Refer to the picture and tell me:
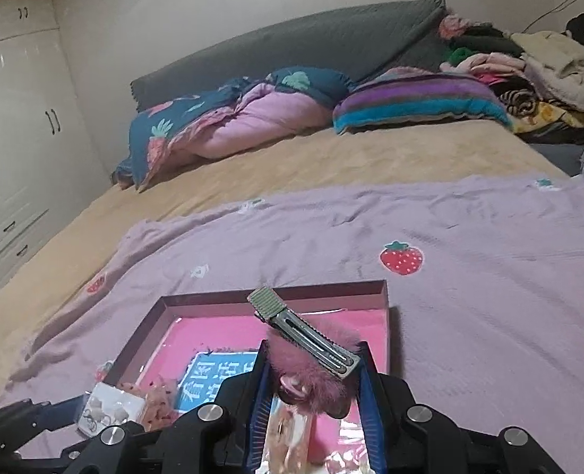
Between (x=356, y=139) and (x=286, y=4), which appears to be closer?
(x=356, y=139)

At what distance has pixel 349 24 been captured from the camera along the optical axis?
163.5 cm

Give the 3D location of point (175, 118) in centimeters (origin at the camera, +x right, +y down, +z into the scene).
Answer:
(-49.1, -50.4, 124.9)

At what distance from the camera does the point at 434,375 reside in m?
0.24

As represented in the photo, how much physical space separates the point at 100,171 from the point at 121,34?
1231 millimetres

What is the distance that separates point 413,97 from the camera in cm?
98.1

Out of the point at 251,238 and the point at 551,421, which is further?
the point at 251,238

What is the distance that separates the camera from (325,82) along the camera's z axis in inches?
46.63

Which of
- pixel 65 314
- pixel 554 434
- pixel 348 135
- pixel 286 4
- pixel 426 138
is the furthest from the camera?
pixel 286 4

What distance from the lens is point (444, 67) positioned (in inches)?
60.35

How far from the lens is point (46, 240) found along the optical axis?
194.3 cm

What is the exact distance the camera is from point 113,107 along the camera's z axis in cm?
227.5

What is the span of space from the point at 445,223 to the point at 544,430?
13.00 inches

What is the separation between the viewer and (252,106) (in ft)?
4.14

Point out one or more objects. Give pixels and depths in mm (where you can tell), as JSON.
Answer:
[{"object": "fluffy pink hair clip", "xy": [311, 362], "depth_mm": 107}, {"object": "tray", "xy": [383, 304]}]

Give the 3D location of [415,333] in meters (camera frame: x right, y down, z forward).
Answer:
(0.120, 0.092, 0.290)

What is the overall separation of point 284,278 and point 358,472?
0.28m

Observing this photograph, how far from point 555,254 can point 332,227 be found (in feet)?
1.11
